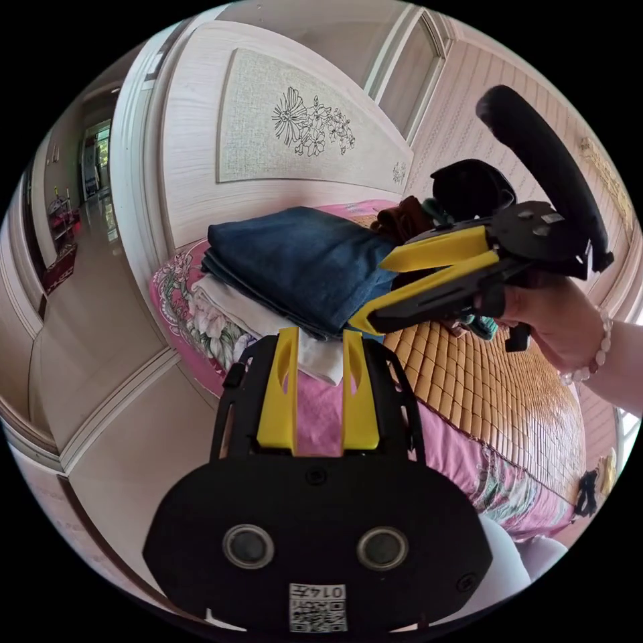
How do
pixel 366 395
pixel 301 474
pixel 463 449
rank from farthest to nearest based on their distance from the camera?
pixel 463 449 → pixel 366 395 → pixel 301 474

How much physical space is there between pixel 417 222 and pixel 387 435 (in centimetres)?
38.5

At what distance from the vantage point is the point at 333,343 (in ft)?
0.797

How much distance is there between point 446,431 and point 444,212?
1.264 ft

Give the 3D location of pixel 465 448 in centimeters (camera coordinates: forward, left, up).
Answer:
(21.2, -22.4, -19.0)

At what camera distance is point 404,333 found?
1.080ft

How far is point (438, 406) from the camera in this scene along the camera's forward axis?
24.7cm

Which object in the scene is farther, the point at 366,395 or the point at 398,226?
the point at 398,226

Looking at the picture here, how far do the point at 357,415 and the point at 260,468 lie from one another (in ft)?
0.136

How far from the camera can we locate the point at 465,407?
0.257m

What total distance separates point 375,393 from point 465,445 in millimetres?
289

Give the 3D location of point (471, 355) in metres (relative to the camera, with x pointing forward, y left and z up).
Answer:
(0.349, -0.333, -0.062)

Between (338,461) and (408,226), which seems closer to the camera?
(338,461)

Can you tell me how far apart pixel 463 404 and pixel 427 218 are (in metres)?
0.355

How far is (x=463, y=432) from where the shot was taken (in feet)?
0.747

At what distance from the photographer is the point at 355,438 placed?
0.063m

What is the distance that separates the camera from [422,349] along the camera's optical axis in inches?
12.49

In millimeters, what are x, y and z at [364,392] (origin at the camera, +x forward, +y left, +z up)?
(80, -18, -28)

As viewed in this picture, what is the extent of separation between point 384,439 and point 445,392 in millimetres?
281

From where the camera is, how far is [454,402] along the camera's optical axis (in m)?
0.258

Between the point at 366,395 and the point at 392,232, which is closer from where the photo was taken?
the point at 366,395

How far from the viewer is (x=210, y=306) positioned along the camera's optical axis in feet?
0.878

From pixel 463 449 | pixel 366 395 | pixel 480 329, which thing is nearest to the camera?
pixel 366 395
